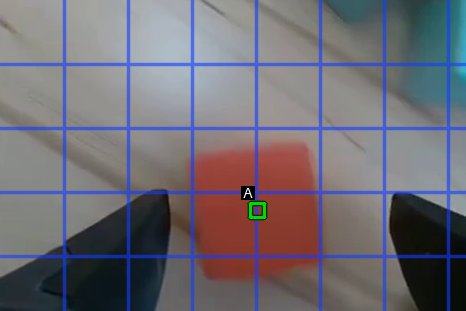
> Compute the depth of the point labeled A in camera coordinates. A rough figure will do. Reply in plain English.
The depth is 0.12 meters.
